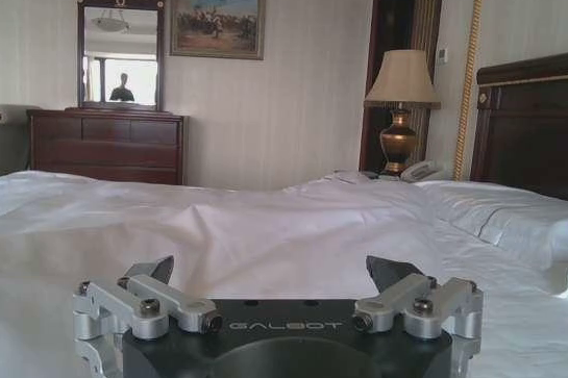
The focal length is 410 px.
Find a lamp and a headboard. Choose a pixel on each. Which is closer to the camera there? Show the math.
Lamp: pixel (403, 83), depth ~ 227.5 cm
Headboard: pixel (533, 123), depth ~ 161.6 cm
Depths: 161.6 < 227.5
Closer to the camera: headboard
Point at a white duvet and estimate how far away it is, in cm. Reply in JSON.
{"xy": [9, 246], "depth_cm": 27.3}
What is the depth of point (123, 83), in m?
3.489
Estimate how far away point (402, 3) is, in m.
3.425
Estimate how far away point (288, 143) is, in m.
3.703
